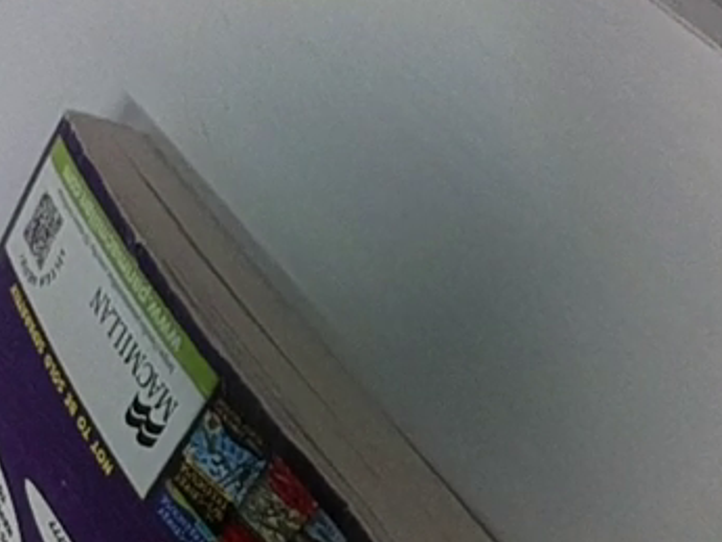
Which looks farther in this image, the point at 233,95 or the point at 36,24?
the point at 36,24

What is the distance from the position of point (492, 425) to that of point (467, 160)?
4.1cm

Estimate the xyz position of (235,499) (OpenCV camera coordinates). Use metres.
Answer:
(-0.018, 0.031, 0.095)

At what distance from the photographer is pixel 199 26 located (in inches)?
5.74

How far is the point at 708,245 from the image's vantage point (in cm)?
8.9

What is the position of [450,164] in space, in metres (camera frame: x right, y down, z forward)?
(0.014, -0.017, 0.111)

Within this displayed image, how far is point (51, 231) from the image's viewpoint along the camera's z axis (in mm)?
124

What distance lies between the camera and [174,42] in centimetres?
15.0

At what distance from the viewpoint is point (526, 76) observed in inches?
4.15

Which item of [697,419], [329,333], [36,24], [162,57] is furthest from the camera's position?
[36,24]

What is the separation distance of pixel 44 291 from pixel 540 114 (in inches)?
3.56

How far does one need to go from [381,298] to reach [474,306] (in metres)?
0.016

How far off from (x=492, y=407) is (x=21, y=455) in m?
0.088

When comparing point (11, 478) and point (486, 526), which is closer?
point (486, 526)

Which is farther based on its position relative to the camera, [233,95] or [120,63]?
[120,63]

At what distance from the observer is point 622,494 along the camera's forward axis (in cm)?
9.2

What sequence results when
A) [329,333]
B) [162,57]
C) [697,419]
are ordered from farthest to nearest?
[162,57]
[329,333]
[697,419]

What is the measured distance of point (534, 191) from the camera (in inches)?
4.07

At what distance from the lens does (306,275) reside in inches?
4.88

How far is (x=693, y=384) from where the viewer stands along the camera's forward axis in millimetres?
88

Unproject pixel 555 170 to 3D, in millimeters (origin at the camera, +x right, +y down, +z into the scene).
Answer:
(28, -15, 102)

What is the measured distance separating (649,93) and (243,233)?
0.075 m

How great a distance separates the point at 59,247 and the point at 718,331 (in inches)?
4.25
